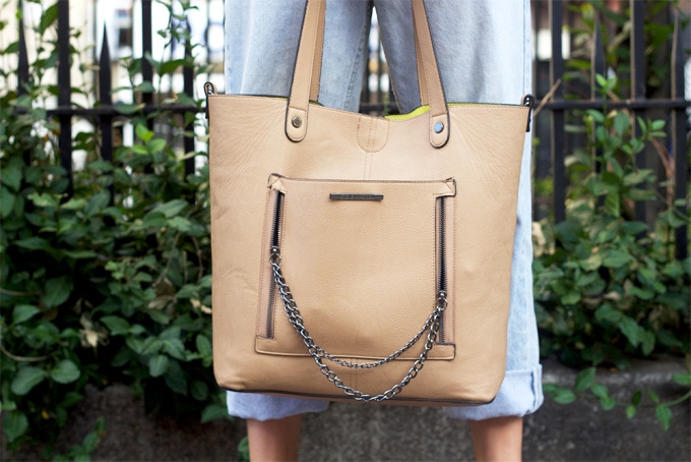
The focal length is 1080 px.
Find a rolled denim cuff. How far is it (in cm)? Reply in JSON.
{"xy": [269, 406], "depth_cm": 138.0}
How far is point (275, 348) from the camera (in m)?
1.243
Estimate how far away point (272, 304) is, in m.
1.243
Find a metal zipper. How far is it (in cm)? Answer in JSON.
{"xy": [274, 244], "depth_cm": 124.6}
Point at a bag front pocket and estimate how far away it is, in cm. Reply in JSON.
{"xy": [358, 267], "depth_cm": 122.1}
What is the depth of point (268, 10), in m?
1.356
